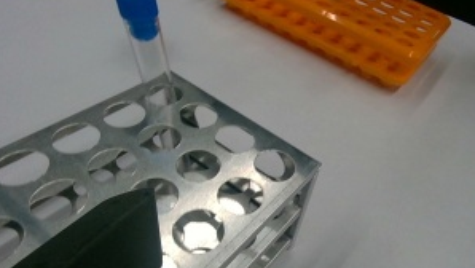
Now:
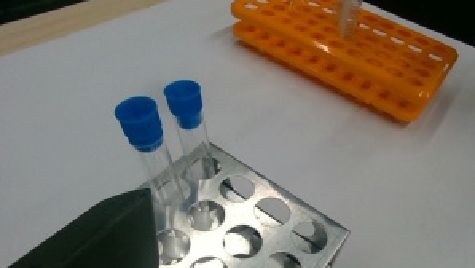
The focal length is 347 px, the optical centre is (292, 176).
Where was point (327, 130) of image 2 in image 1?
[311, 91]
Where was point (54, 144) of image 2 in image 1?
[16, 89]
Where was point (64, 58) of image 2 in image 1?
[35, 8]
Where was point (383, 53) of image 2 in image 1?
[372, 16]
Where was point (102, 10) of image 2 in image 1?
out of view
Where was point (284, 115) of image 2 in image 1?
[267, 75]
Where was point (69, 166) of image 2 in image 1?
[29, 111]
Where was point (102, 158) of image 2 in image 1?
[67, 105]
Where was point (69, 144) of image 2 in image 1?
[32, 90]
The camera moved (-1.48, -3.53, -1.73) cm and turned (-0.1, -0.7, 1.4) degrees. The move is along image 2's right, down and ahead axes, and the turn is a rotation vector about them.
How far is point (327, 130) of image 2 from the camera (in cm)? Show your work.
Match in image 1: (311, 91)
Lens distortion: small
Corrected for the turn = (311, 91) rotated by (0.1, 0.7, -1.4) degrees = (313, 90)
Disparity in y = 90 − 130 = -40 px
Pixels from centre = 90 − 176 = -86 px
Depth = (focal length × move down − pixels from centre × move ahead) / disparity = (347 × (-3.53) − (-86) × (-1.73)) / (-40) = (-1224.91 − 148.78) / (-40) = -1373.69 / (-40) = 34.3 cm
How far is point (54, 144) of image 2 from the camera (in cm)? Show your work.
Match in image 1: (16, 89)
Lens distortion: small
Corrected for the turn = (16, 89) rotated by (0.1, 0.7, -1.4) degrees = (21, 96)
Disparity in y = 96 − 144 = -48 px
Pixels from centre = 96 − 176 = -80 px
Depth = (focal length × move down − pixels from centre × move ahead) / disparity = (347 × (-3.53) − (-80) × (-1.73)) / (-48) = (-1224.91 − 138.4) / (-48) = -1363.31 / (-48) = 28.4 cm
